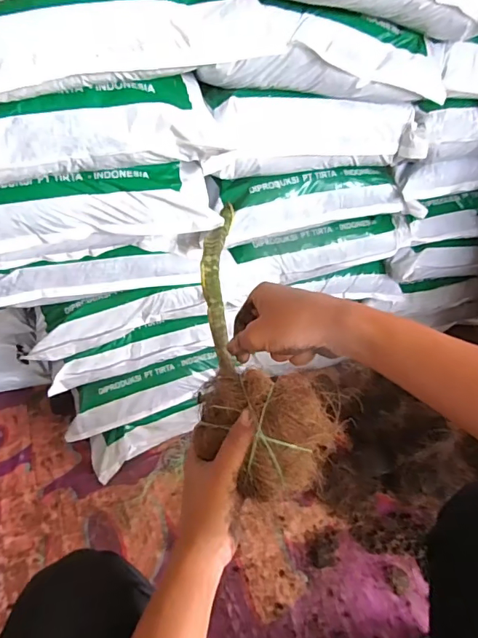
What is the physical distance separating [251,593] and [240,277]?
47.1 centimetres

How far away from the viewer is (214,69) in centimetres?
50.5

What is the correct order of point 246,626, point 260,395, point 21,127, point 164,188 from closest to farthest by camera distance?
1. point 260,395
2. point 21,127
3. point 164,188
4. point 246,626

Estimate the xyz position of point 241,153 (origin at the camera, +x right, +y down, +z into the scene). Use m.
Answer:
(0.003, -0.213, 0.582)

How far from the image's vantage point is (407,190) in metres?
0.690

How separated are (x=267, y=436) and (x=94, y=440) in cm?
53.6

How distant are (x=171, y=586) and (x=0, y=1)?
1.650 ft

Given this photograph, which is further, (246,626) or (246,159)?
(246,626)

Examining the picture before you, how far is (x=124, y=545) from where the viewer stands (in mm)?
762

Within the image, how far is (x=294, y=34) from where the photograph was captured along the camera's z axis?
497 millimetres

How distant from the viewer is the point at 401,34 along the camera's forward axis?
0.546 meters

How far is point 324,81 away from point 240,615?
0.743 m

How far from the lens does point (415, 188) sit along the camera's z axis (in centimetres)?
69.0

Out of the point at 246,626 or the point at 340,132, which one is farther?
the point at 246,626

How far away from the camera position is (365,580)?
0.724 meters

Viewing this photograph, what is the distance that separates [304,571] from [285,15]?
0.754 meters

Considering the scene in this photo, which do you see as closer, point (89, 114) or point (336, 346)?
point (336, 346)

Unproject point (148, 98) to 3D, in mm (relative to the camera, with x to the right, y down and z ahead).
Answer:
(-100, -244, 493)

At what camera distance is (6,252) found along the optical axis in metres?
0.578

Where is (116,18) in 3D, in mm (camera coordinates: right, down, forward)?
(-114, -280, 408)

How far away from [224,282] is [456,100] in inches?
16.11

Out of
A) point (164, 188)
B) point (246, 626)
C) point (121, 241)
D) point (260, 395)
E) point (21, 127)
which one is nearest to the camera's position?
point (260, 395)

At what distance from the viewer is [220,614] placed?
0.715m
